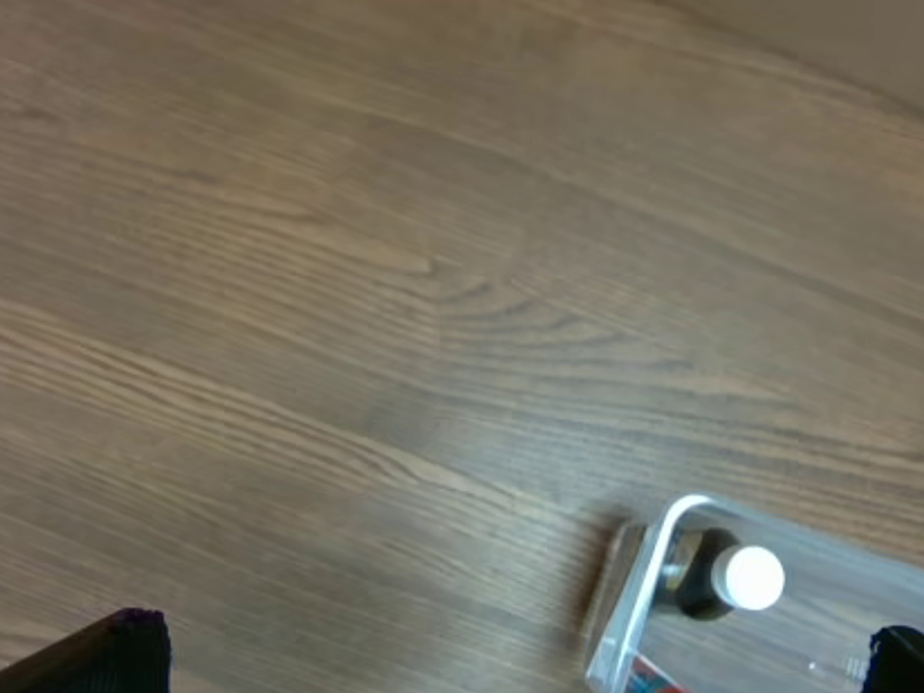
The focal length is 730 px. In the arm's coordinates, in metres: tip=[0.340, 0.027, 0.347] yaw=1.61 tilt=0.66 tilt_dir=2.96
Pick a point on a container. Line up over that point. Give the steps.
Container: pixel (768, 662)
Where the gripper would land: (412, 554)
Offset right in the picture ≈ 0.228 m
Offset up in the picture ≈ -0.068 m
Picture right, in the arm's axes = (cos(yaw), sin(yaw)) = (cos(1.61), sin(1.61)) = (-0.039, 0.999)
Picture up, in the arm's axes = (-sin(yaw), cos(yaw)) = (-0.999, -0.039)
Move = offset right × picture right + offset up × picture up = 0.228 × (-0.039, 0.999) + (-0.068) × (-0.999, -0.039) = (0.059, 0.230) m
Goal = tip + move = (0.340, 0.027) + (0.059, 0.230) = (0.399, 0.257) m
Length of the move = √(0.059² + 0.230²) = 0.237 m
Lined up to begin with (within 0.02 m)? 0.237 ≥ 0.02, so no
